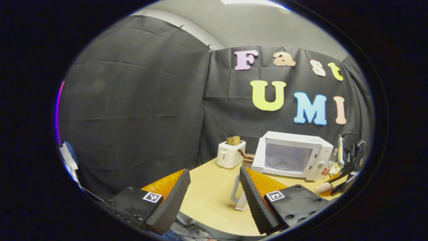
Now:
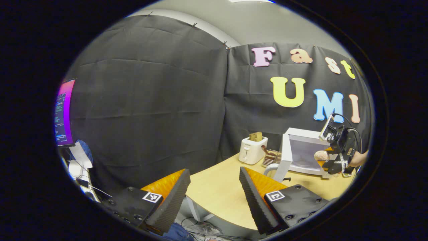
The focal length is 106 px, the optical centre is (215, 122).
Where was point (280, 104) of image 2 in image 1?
[259, 108]
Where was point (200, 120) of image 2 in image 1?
[178, 124]
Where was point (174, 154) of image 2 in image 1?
[152, 158]
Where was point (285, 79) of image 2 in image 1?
[265, 83]
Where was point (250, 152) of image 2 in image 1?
[227, 156]
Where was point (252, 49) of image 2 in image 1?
[235, 52]
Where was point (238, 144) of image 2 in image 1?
[216, 148]
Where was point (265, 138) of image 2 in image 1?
[243, 142]
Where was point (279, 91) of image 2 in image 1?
[258, 95]
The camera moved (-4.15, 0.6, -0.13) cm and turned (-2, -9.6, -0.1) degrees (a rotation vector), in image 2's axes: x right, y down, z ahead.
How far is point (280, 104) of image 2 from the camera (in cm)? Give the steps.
Same point in image 1: (259, 108)
Lens distortion: too large to triangulate
Depth ≈ 87.3 cm
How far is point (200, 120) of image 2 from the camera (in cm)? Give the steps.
Same point in image 1: (178, 124)
Lens distortion: small
With the camera's turn undone = (178, 124) rotated by (2, 9.6, 0.1) degrees = (197, 120)
Disparity in x = 197 - 200 = -3 px, too small to triangulate
Depth ≈ 92.1 cm
